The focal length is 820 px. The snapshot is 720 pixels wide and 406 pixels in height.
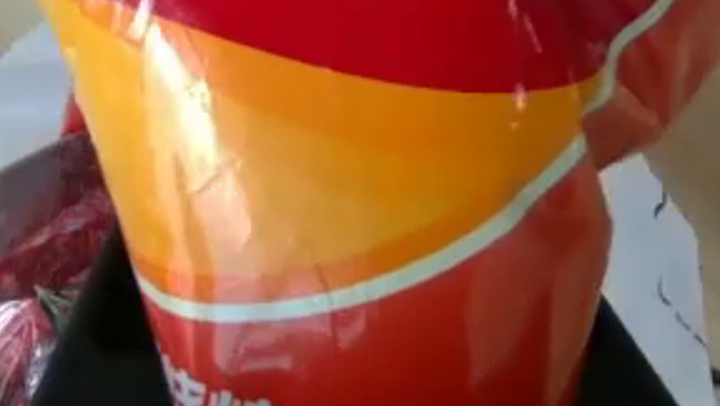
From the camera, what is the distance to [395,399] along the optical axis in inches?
2.49

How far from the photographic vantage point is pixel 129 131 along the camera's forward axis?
2.45 inches

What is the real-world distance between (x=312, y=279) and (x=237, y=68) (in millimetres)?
16

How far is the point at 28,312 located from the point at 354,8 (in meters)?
0.064

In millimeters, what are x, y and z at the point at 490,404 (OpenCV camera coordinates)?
(10, 15, 66)

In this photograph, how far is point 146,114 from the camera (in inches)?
2.40

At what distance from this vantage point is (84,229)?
0.100m

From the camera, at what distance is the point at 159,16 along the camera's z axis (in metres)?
0.059

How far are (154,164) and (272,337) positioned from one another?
1.6 cm

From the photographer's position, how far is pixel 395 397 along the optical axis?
6.3cm

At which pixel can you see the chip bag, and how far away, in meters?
(337, 121), 0.057 meters

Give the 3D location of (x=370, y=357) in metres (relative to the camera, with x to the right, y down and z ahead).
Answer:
(0.000, 0.011, 0.062)

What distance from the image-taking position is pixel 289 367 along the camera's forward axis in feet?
0.205

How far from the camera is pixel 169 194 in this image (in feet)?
0.201
